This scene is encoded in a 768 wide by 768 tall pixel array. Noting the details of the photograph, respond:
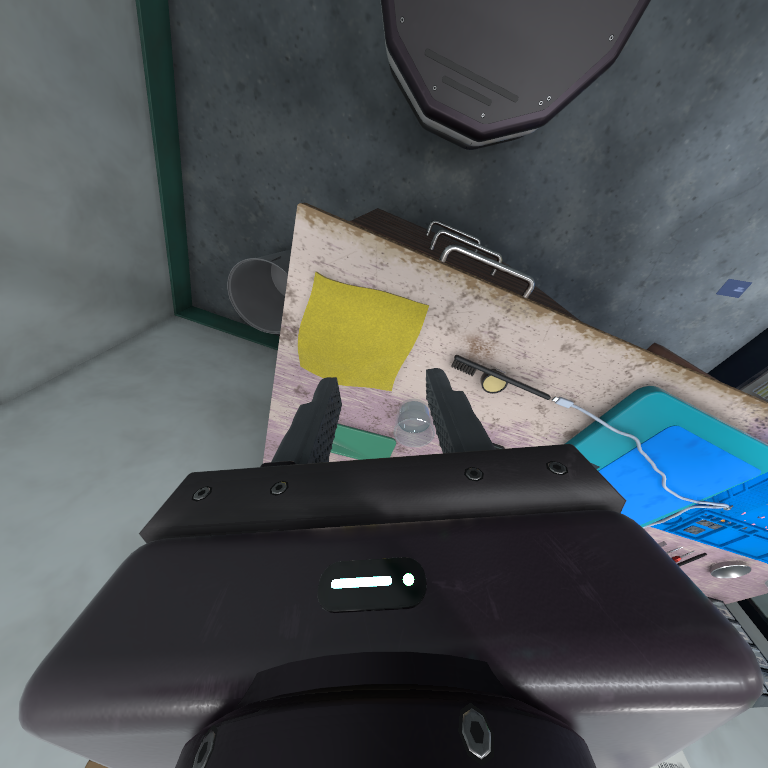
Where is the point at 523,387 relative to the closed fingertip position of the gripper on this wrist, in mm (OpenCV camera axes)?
(189, 3, 199)

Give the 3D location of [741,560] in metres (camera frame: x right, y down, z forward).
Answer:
(0.822, 0.406, 0.619)

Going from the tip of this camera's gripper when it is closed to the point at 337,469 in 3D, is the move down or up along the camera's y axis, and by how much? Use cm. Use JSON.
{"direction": "down", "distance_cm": 2.2}

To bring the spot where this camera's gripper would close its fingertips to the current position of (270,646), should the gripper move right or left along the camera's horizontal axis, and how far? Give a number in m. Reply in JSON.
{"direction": "left", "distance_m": 0.017}

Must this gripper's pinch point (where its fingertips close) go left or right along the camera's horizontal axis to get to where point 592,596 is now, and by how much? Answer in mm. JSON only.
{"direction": "right", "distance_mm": 34}

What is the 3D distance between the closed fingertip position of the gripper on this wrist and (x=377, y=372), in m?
0.242

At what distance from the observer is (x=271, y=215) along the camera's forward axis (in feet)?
3.143

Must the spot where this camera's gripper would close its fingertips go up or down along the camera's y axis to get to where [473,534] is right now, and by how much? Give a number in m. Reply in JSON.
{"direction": "down", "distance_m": 0.028}

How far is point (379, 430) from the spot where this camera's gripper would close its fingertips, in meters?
0.324

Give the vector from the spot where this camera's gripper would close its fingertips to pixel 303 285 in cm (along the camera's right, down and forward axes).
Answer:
(-10.1, -12.7, 17.6)

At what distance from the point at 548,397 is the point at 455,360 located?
0.133 m

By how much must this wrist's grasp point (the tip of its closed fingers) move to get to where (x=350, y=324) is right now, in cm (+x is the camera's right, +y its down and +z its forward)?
(-4.4, -8.2, 19.9)

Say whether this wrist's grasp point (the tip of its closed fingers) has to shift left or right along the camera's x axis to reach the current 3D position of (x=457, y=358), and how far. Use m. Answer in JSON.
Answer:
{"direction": "right", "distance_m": 0.101}

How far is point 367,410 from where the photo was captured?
1.486ft

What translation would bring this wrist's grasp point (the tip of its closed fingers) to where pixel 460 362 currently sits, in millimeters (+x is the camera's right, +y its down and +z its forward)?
(107, -32, 209)

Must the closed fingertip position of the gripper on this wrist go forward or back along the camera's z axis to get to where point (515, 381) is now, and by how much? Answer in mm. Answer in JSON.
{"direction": "forward", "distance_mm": 200}

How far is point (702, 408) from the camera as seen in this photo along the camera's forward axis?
1.288 ft

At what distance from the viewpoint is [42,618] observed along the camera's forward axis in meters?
0.434
